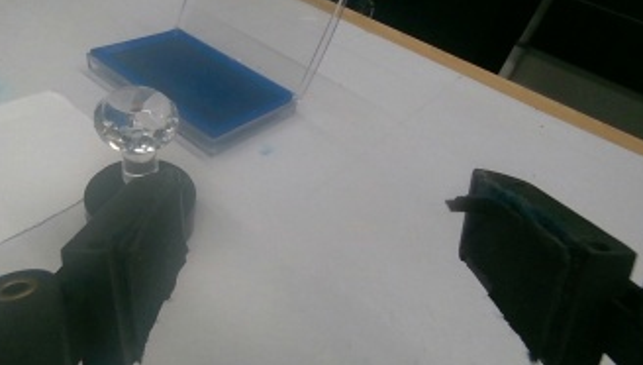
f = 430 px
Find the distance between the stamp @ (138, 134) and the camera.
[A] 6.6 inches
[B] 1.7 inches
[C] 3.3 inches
[A]
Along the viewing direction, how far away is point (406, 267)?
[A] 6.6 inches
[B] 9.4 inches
[B]
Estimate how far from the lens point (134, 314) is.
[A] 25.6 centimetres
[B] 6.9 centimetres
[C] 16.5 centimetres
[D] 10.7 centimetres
[B]
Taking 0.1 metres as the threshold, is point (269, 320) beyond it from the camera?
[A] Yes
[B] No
[A]
